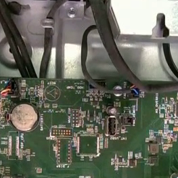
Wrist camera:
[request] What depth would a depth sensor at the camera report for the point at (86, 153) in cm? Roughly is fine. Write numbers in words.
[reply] twenty centimetres
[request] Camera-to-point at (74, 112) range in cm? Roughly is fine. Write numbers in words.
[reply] twenty-one centimetres
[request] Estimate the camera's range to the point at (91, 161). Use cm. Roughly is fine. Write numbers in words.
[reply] twenty centimetres
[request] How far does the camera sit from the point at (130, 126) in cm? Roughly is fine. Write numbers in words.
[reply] twenty-one centimetres
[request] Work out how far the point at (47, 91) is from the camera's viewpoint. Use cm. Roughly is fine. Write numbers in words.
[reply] twenty-one centimetres
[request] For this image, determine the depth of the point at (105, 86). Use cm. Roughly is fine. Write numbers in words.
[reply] twenty-one centimetres
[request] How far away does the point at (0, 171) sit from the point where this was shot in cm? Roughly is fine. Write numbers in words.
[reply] twenty centimetres
